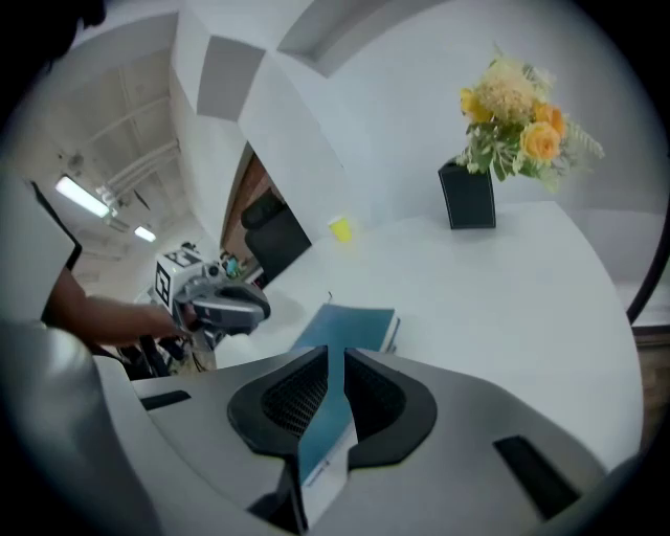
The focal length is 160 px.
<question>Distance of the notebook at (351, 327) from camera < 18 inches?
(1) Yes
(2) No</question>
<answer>1</answer>
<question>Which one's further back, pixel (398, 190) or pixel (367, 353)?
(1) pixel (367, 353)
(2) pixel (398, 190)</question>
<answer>2</answer>
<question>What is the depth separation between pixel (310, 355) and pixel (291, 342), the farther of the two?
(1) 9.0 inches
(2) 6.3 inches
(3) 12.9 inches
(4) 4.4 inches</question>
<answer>2</answer>
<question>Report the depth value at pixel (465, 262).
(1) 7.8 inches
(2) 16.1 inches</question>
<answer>1</answer>
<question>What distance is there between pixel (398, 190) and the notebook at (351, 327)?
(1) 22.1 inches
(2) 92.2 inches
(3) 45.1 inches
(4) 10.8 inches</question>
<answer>1</answer>
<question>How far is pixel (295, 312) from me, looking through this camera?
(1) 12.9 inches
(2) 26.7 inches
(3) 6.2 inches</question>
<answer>1</answer>
